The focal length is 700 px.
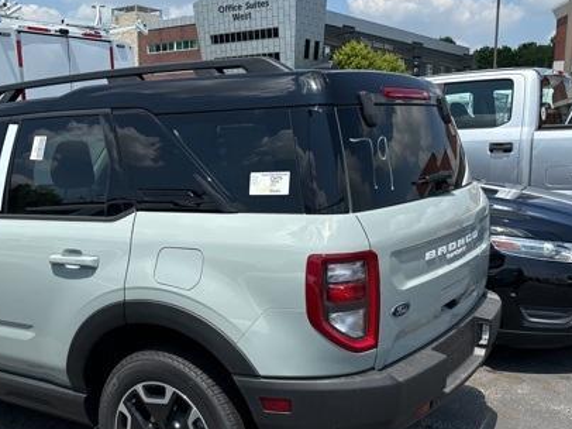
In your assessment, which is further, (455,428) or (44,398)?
(455,428)

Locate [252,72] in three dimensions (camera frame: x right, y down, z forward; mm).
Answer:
(-137, -574, 2887)

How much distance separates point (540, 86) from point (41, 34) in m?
5.61

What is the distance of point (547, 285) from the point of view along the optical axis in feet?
15.1

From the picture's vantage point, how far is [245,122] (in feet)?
8.96

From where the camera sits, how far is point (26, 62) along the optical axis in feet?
26.4

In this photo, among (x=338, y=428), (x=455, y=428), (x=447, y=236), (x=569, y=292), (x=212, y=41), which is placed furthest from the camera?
(x=212, y=41)

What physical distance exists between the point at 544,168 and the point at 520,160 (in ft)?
0.81

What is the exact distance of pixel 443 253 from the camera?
9.88ft

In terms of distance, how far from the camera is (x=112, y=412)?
2.92 metres

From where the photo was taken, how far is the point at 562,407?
4189 millimetres

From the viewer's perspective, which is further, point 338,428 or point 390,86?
point 390,86

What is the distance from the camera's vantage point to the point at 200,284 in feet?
8.59

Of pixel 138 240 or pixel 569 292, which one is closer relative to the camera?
pixel 138 240

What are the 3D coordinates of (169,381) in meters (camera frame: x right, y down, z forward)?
(-0.46, 0.66, 2.73)

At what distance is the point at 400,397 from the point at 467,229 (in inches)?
40.4

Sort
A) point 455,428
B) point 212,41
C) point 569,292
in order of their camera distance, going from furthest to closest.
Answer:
point 212,41, point 569,292, point 455,428

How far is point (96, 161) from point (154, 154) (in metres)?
0.33

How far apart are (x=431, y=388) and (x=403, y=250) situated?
0.58 m

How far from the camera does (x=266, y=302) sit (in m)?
2.51

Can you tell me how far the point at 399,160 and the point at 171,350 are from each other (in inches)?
48.3

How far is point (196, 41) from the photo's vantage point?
7144 centimetres

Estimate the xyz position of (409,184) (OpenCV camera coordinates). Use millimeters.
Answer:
(515, -125, 2980)
